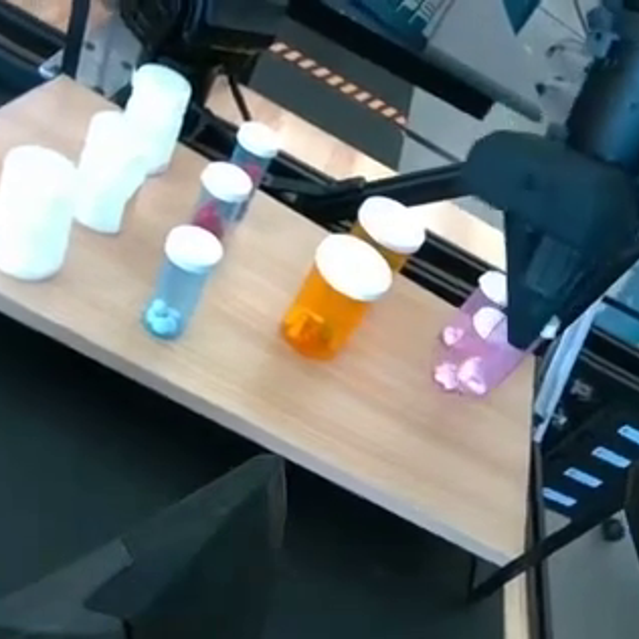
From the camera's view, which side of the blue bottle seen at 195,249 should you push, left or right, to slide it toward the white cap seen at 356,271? left
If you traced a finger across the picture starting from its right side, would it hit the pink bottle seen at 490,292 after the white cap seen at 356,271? no
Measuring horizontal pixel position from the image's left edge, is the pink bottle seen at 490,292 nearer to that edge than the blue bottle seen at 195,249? no
